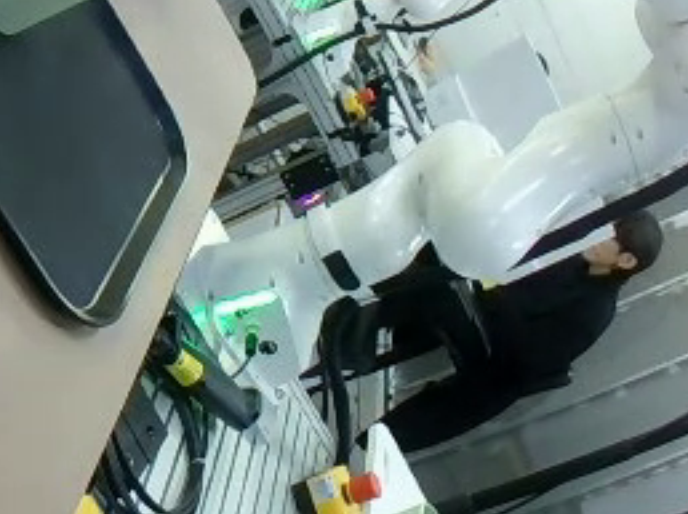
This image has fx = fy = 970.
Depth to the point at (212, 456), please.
1.01 meters
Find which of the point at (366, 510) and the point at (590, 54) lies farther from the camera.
The point at (590, 54)
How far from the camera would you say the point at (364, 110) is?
2.61 meters
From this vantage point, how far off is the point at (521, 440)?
4.34 meters
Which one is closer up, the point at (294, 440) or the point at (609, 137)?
The point at (609, 137)
